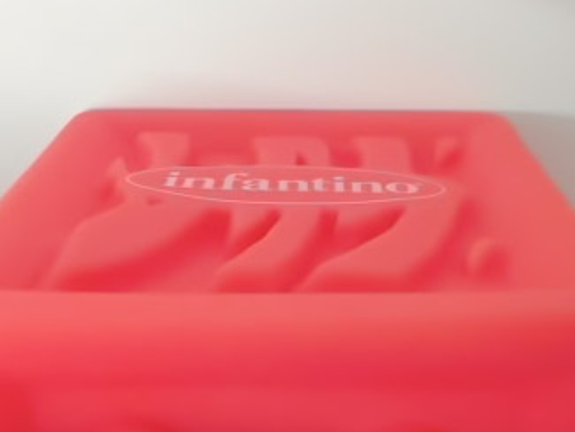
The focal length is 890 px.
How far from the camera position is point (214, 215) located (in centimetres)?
8.4

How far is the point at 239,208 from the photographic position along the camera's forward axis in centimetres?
8.5

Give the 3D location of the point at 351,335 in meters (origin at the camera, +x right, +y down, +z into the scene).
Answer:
(0.005, 0.009, 0.068)

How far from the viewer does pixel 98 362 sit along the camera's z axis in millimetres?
68

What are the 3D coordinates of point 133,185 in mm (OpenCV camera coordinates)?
(-15, -3, 90)

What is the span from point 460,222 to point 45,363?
0.039 meters

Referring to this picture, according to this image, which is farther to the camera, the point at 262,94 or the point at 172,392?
the point at 262,94

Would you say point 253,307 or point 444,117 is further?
point 444,117

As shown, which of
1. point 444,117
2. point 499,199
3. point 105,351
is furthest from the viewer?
point 444,117

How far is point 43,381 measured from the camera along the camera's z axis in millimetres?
68

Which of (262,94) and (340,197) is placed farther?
(262,94)

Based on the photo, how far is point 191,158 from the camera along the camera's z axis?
0.100 meters

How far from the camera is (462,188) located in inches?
3.57

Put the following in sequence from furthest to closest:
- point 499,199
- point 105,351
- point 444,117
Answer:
point 444,117 > point 499,199 > point 105,351

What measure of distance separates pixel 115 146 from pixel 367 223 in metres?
0.033

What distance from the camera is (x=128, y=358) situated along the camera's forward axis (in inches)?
2.67

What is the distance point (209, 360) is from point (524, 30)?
0.204 feet

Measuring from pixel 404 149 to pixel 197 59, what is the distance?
2.8cm

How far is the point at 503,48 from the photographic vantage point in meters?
0.108

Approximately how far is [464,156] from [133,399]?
0.162 feet

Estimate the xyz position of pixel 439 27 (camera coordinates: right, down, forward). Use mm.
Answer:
(19, -23, 108)

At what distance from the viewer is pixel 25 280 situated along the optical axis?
0.073 metres

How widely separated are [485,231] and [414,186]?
1.1cm
